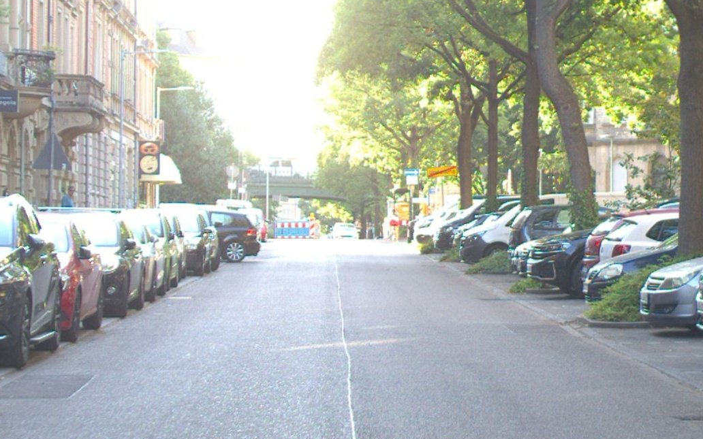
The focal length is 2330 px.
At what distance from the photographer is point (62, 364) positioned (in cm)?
2205

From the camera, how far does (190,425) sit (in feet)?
52.0

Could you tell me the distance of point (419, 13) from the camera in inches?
2507

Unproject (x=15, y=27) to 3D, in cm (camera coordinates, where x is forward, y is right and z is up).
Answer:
(5817, -832, 471)

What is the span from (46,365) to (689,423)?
7.79 metres

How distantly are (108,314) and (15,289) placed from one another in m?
7.77

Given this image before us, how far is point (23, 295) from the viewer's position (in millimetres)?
21487

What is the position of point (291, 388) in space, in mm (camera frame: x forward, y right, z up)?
(18991, -481, -1365)

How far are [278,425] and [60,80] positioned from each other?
4536cm

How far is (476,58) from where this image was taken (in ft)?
218

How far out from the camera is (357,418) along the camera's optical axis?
16142 mm

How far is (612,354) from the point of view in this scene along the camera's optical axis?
24.2 m

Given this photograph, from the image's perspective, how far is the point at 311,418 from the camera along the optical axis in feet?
53.2

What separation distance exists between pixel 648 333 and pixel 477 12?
31629mm

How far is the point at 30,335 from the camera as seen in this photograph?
854 inches

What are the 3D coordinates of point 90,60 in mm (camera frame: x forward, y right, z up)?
(72227, -8016, 4875)

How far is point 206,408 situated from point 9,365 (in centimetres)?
532
